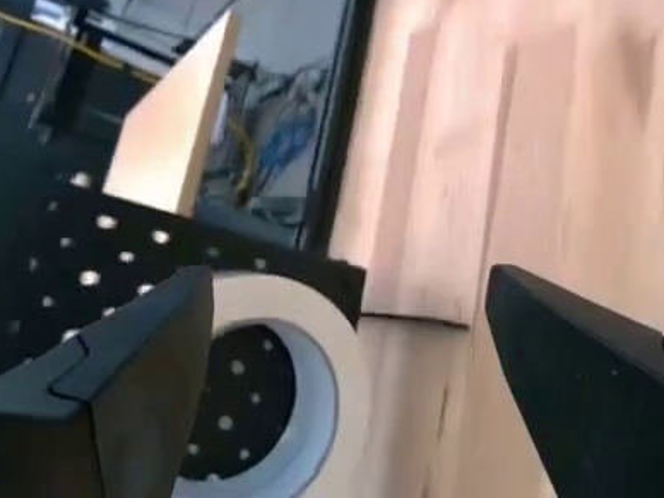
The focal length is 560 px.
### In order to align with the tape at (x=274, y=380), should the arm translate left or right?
Left, judging by the image.

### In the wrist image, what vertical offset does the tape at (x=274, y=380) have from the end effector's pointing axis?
Go 4.7 in down.

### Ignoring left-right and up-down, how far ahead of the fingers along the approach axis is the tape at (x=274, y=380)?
Roughly 4.9 in.

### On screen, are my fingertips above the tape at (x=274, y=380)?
Yes.

